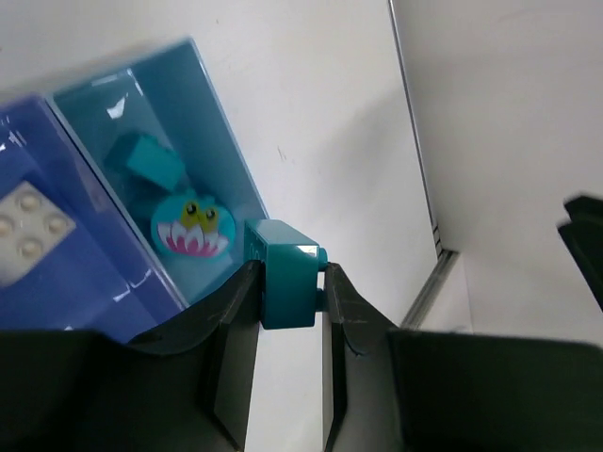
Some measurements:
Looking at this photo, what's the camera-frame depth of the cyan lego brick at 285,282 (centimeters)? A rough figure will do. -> 13 cm
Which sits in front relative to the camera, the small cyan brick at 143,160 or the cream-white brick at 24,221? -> the cream-white brick
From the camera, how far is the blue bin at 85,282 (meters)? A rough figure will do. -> 0.22 m
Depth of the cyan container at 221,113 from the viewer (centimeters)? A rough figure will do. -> 20 cm
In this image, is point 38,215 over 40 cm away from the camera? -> nope
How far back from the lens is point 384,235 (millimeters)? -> 482 mm
